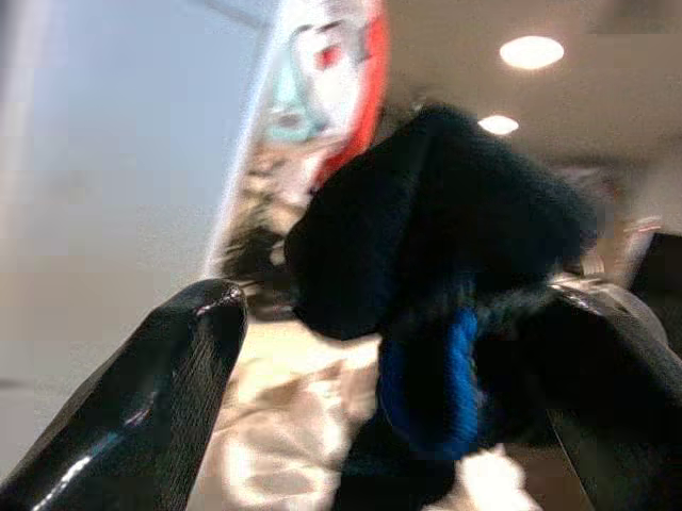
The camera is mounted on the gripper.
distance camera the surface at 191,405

2.8 in.

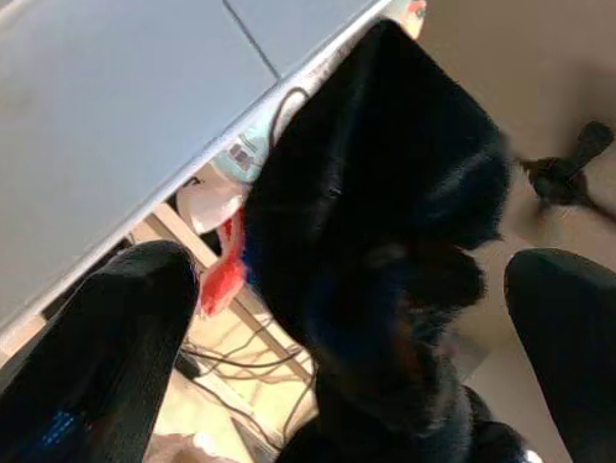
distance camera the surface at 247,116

12.8 in.

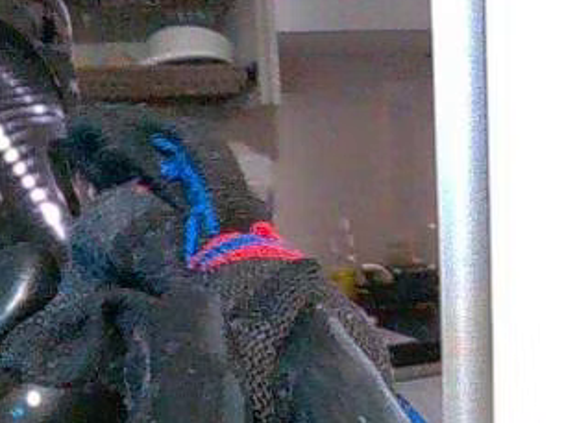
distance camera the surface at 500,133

13.3 in.

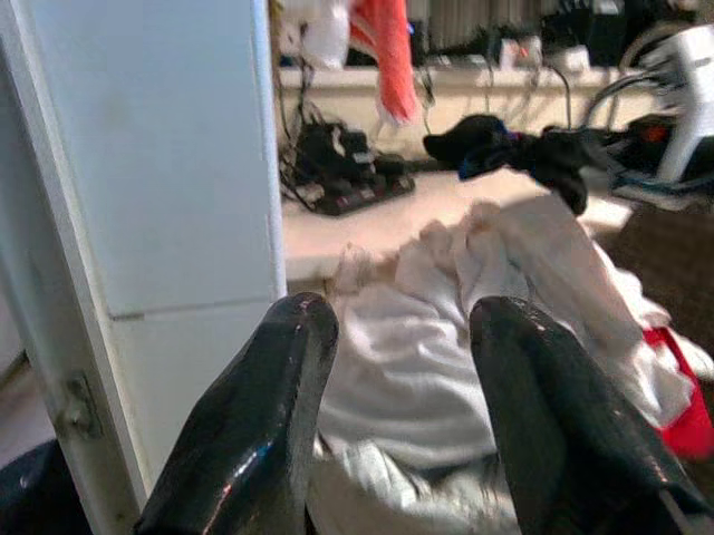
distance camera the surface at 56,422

13.1 in.

